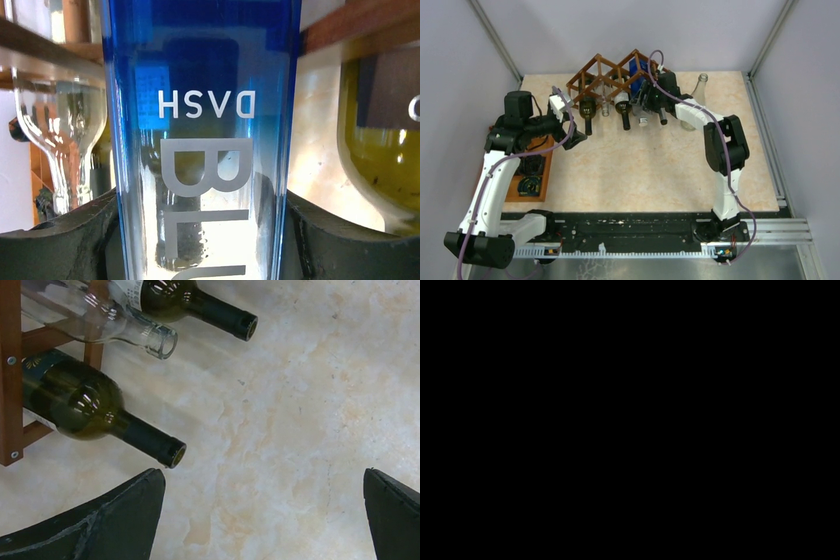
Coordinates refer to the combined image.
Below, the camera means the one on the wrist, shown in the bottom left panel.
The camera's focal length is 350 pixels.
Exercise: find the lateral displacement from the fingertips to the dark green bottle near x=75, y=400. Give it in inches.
7.1 in left
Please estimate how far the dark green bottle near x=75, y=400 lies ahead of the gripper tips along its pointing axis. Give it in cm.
15.7 cm
